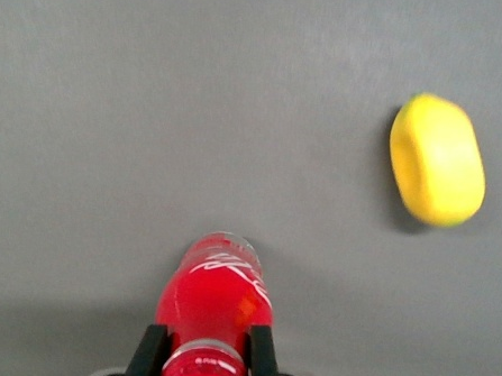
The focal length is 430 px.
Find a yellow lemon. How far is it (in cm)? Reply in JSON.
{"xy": [438, 167], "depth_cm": 26.3}
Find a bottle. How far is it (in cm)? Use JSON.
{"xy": [216, 296], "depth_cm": 15.9}
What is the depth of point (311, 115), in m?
0.30
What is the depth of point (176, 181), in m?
0.31
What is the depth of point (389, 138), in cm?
30.5
